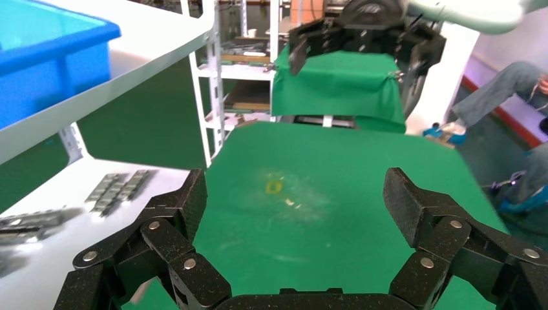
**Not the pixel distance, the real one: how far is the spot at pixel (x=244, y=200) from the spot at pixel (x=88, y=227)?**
34.5 centimetres

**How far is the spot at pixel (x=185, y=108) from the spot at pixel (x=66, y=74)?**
231.8 centimetres

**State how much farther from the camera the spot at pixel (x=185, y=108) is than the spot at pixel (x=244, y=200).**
192.1 centimetres

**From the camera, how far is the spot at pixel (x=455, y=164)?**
65.6 centimetres

